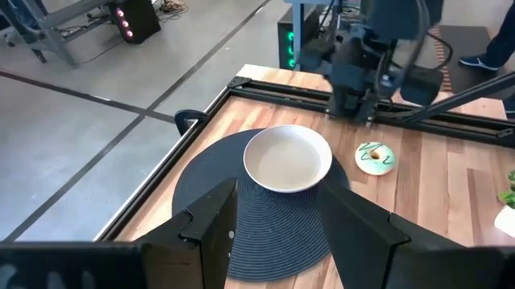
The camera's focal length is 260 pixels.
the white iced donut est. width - 8.4 cm
